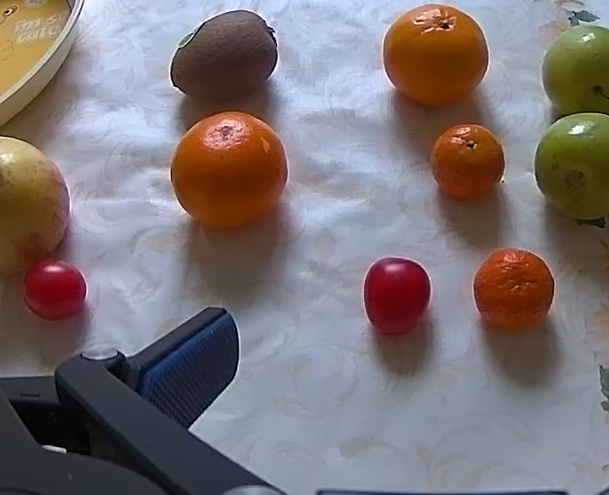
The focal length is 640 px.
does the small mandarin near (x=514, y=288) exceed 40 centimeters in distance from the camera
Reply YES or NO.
NO

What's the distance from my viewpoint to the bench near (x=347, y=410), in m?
around 0.277 meters

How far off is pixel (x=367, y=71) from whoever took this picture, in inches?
around 14.5 inches

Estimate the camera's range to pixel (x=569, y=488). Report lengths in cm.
around 24.3 centimeters

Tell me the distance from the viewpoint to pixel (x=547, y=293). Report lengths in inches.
around 10.4 inches

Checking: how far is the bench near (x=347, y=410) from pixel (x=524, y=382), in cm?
around 7.8 centimeters

